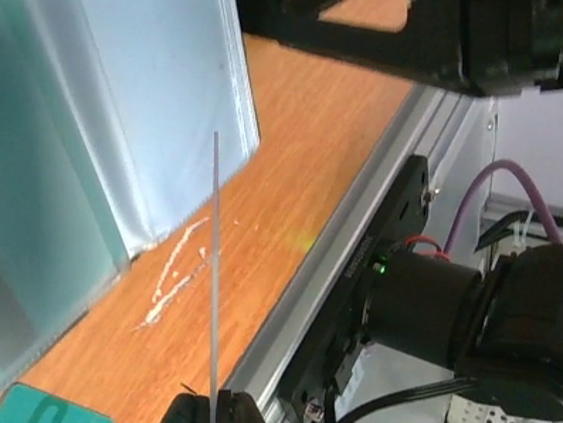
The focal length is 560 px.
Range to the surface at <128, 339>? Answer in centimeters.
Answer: 18.7 centimeters
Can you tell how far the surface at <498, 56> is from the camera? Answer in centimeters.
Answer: 14.5 centimeters
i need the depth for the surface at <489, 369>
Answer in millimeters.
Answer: 291 millimeters
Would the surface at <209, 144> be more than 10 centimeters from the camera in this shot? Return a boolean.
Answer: true
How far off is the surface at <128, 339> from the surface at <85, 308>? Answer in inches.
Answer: 1.5 inches
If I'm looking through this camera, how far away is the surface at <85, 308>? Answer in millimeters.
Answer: 152 millimeters
